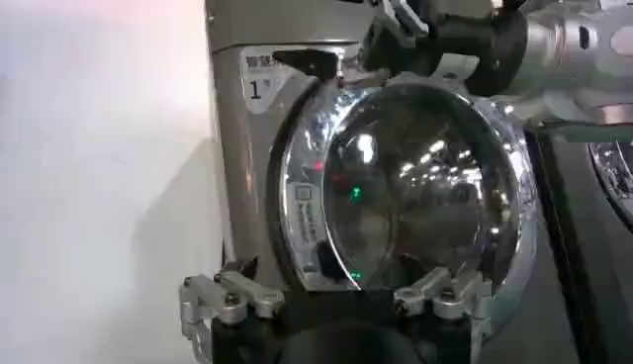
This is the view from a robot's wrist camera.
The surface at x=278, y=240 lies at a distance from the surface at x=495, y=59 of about 39 cm.
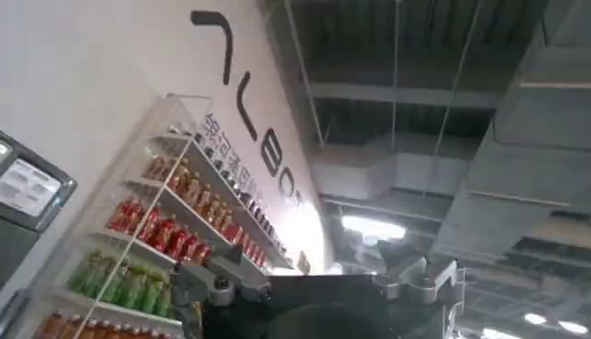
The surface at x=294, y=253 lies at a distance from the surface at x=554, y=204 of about 360 cm.
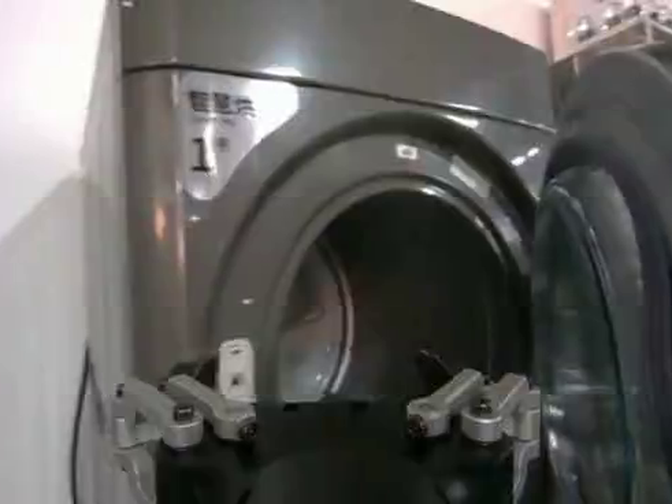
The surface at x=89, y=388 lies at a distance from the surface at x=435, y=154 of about 86 cm.
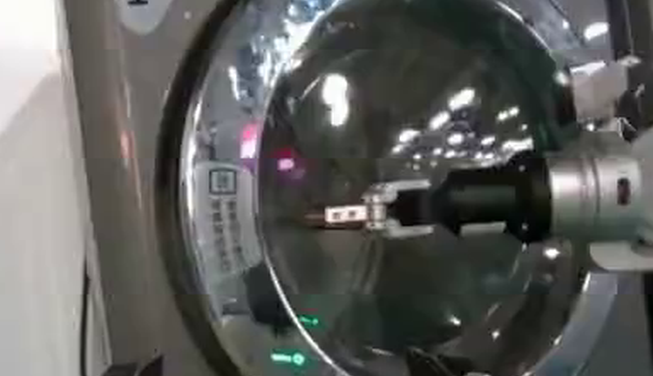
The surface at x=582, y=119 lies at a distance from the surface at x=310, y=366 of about 30 cm.
